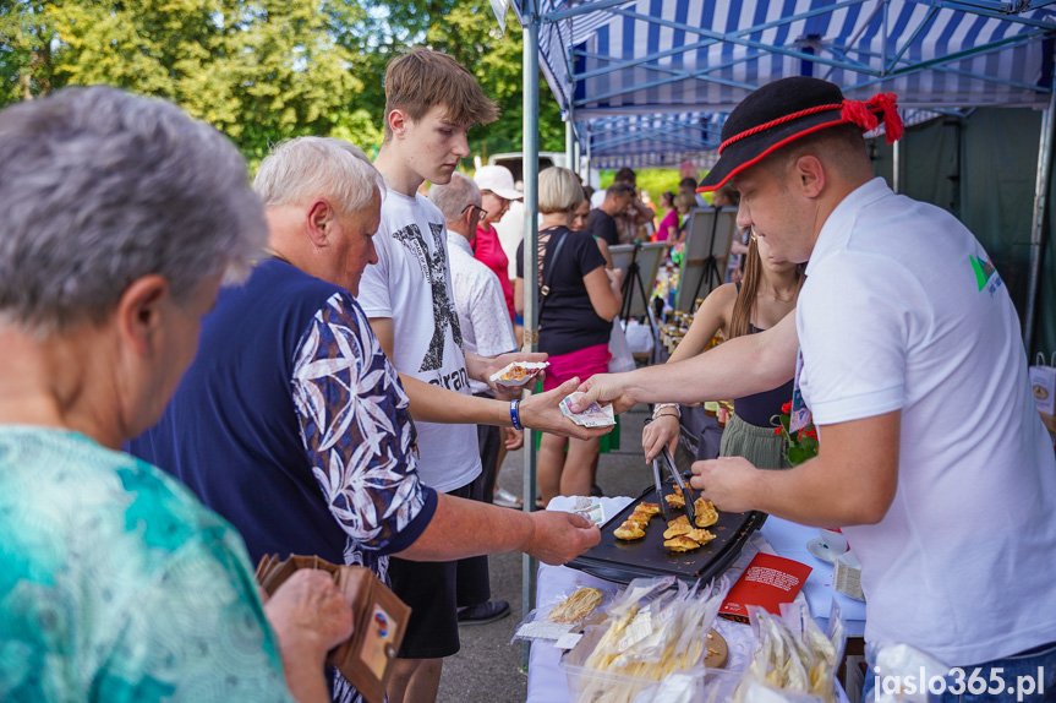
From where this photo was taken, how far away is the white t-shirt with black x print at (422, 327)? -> Approximately 251.5 cm
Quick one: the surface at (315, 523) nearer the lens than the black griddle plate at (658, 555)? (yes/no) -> Yes
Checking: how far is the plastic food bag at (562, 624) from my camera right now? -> Approximately 196.8 cm
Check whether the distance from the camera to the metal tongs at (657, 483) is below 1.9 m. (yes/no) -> No
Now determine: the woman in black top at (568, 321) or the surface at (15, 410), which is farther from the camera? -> The woman in black top at (568, 321)
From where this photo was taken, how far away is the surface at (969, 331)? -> Approximately 167.8 cm
